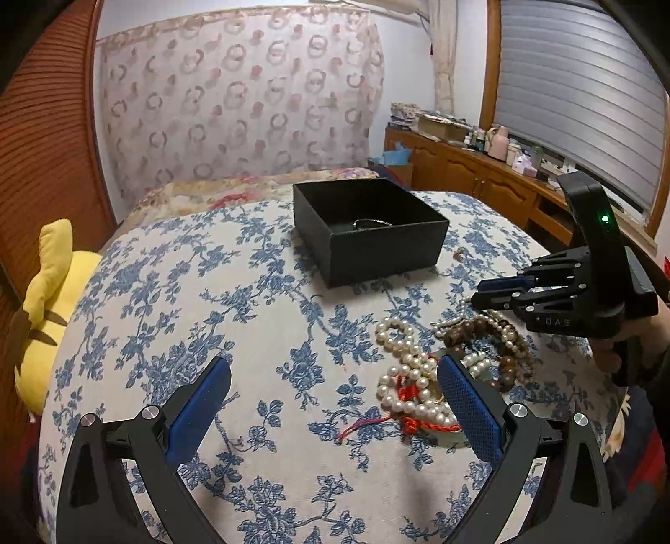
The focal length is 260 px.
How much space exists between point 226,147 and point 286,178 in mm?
858

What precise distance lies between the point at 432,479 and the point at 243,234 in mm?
310

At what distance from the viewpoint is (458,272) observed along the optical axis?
0.868 feet

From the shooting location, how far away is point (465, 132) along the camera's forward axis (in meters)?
1.474

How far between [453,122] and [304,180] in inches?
45.15

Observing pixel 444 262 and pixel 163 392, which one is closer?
pixel 163 392

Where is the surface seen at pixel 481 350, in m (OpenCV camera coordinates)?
(0.122, 0.055, 0.184)

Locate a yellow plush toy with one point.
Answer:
(46,301)

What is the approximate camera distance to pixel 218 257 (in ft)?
0.858

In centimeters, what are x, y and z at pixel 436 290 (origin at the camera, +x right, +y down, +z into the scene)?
(10.0, 0.6, 23.9)

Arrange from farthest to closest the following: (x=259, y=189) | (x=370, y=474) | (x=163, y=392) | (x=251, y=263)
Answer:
(x=259, y=189) > (x=251, y=263) > (x=163, y=392) > (x=370, y=474)

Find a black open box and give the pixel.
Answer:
(369, 229)

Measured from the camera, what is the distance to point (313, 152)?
1964 millimetres

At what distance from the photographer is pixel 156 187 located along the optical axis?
161.0cm

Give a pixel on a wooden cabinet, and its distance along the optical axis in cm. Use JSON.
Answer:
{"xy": [482, 168], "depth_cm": 125.2}

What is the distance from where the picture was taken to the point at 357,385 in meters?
0.162

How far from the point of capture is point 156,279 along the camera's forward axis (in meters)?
0.229

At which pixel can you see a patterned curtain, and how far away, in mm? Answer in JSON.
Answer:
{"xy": [238, 95], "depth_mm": 1446}

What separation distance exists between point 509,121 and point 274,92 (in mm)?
1798

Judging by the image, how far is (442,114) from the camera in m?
1.507

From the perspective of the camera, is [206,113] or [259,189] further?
[206,113]
